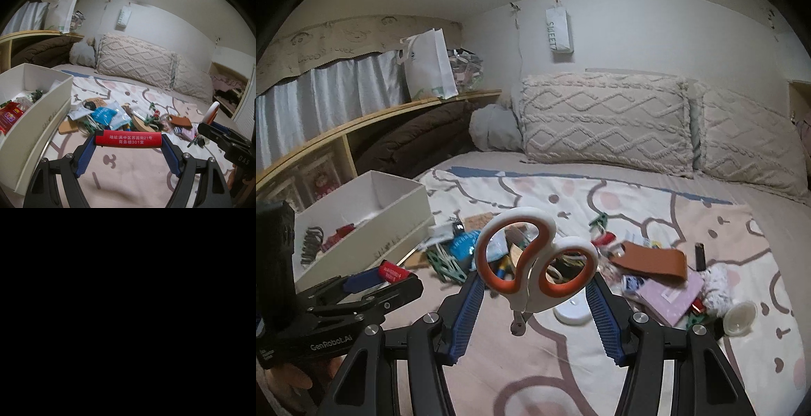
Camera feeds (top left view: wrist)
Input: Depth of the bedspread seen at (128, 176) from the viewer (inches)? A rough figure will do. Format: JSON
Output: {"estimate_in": 7}
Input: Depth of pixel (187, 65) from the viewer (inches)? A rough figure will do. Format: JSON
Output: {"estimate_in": 30}
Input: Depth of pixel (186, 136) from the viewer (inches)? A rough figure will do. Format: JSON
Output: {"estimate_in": 11}
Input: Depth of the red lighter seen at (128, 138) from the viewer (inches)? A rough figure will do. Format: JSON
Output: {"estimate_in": 4}
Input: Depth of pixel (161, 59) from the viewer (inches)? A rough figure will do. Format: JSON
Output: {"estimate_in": 29}
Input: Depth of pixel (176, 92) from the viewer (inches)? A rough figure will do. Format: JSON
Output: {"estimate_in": 33}
